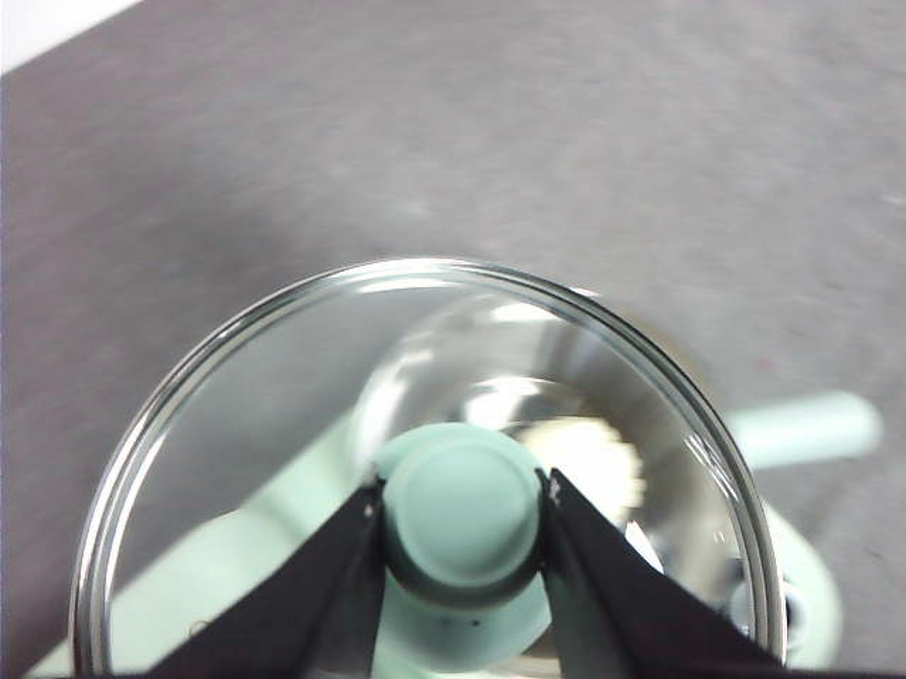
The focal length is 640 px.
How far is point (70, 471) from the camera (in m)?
0.37
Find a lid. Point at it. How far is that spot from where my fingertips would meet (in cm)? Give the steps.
Where the fingertips would meet: at (468, 494), depth ≈ 12.3 cm
Lid: at (297, 402), depth ≈ 38.7 cm
Ahead = object depth − fingertip depth = 38.7 − 12.3 = 26.4 cm
Right of the fingertips ≈ -10.1 cm
Down from the fingertips ≈ 0.8 cm
Total distance = √(ahead² + right² + down²) = √(26.4² + (-10.1)² + 0.8²) = 28.3 cm
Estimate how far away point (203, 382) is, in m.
0.16
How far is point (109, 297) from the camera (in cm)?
40.7
